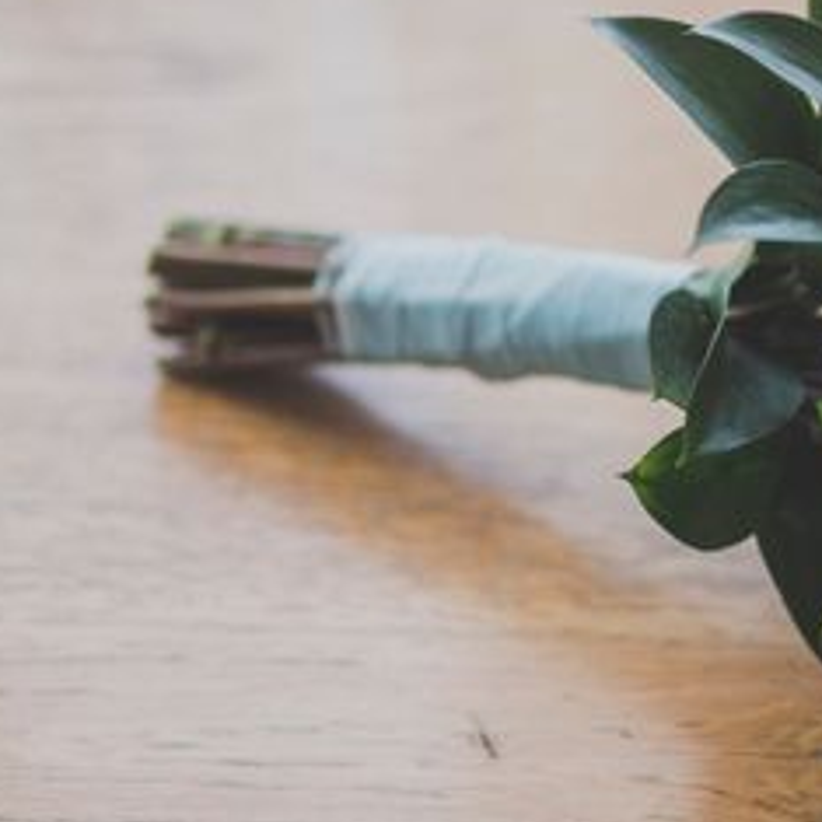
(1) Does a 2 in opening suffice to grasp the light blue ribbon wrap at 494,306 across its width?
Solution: Yes
